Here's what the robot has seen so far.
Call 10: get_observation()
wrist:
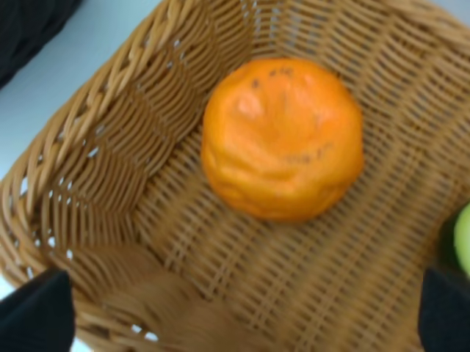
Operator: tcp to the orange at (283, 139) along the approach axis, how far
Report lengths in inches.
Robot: 2.5 inches
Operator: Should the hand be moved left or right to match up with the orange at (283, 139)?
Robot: Right
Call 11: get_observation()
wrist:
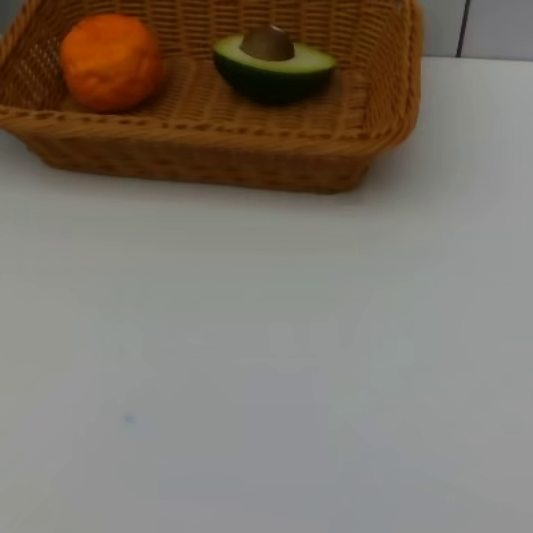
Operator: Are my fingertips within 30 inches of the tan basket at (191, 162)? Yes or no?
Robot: Yes
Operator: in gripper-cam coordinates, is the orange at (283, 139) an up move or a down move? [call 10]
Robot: Up
